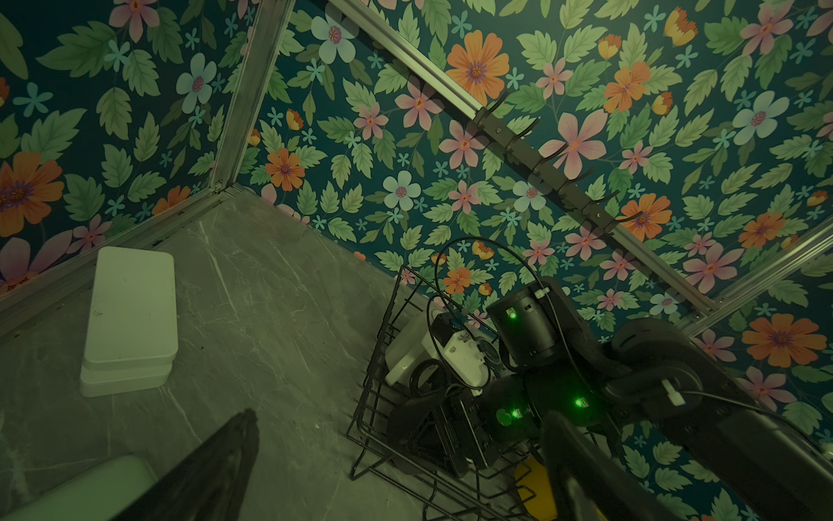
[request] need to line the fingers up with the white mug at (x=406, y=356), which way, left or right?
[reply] right
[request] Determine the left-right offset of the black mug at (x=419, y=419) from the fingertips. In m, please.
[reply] right by 0.025
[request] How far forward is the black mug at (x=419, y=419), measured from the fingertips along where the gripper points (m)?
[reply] 0.162
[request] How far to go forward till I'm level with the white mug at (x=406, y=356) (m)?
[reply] 0.265
